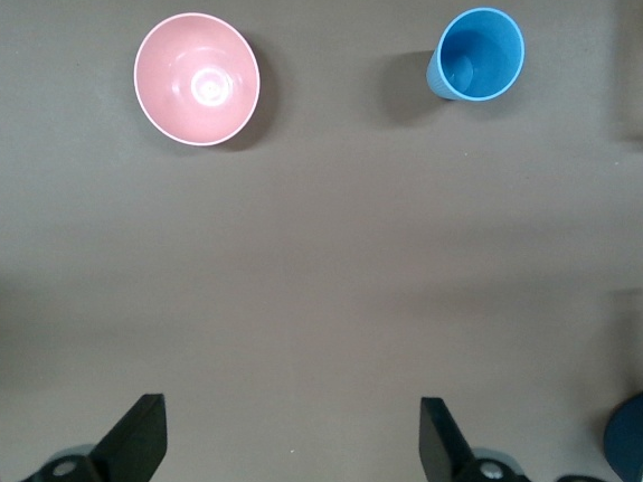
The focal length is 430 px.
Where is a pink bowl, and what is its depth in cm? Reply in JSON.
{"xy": [197, 79], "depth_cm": 50.2}
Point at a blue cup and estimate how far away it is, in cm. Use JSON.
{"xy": [478, 57], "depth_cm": 48.9}
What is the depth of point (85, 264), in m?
0.56
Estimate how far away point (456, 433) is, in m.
0.12
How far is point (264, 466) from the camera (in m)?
0.63
